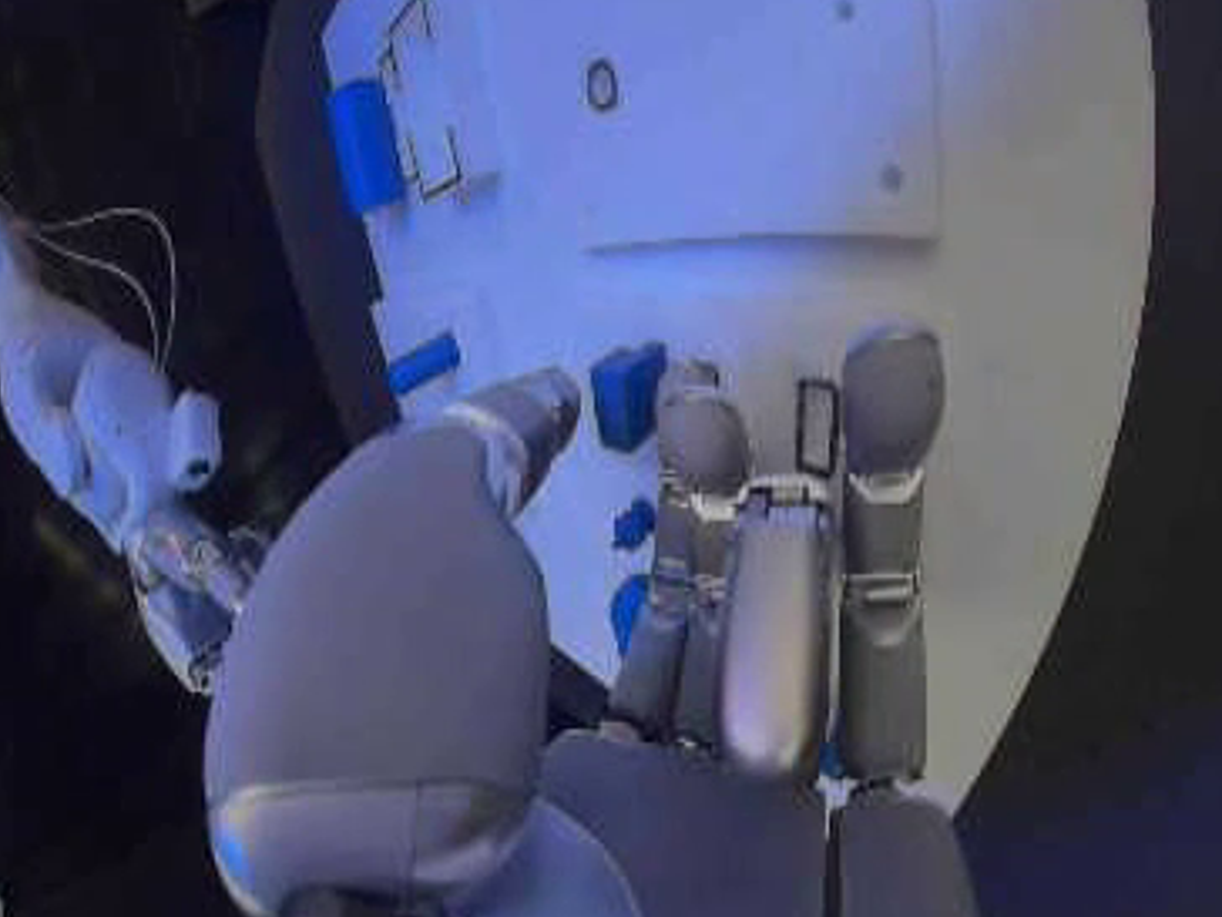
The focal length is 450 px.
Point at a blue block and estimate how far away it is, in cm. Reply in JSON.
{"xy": [360, 122], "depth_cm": 18.8}
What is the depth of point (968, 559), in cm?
9.8
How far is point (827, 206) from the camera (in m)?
0.09
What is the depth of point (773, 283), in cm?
11.1
